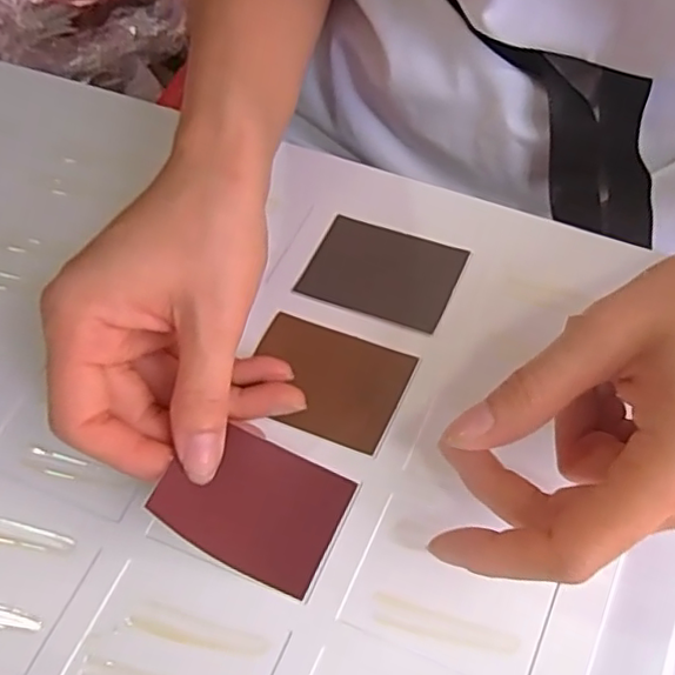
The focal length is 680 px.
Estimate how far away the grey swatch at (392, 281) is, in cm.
31.0
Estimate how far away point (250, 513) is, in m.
0.249
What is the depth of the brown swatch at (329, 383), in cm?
28.0
